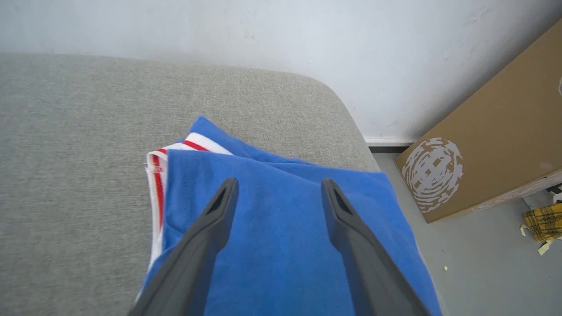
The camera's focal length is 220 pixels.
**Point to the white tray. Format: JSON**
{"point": null}

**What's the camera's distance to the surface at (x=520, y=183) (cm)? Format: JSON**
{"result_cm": 43.9}

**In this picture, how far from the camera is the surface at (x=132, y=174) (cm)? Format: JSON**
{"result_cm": 16.9}

